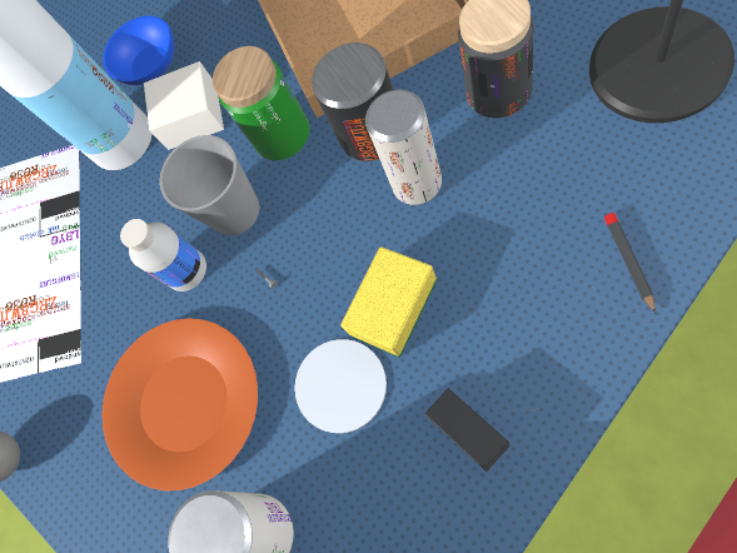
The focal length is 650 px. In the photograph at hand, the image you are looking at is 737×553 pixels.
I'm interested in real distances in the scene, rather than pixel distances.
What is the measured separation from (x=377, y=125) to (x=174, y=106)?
0.984 feet

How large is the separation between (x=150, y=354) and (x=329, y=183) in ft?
0.890

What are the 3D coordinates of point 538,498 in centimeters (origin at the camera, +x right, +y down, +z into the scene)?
(14.8, 19.4, 56.8)

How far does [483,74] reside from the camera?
63.1 centimetres

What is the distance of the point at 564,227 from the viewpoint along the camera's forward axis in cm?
64.5

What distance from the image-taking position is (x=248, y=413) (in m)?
0.638

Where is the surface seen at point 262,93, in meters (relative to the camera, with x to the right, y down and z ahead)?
(-0.105, -0.180, 0.640)

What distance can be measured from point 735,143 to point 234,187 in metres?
0.481

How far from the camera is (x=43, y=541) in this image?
1386 millimetres

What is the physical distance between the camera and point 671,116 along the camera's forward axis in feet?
2.116

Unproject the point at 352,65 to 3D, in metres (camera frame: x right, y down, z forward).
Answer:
(-0.016, -0.203, 0.632)

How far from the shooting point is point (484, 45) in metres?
0.596

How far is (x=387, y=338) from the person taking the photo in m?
0.606

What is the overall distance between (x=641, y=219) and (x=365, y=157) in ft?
0.925

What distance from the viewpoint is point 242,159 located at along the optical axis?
76.0cm

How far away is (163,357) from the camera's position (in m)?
0.689
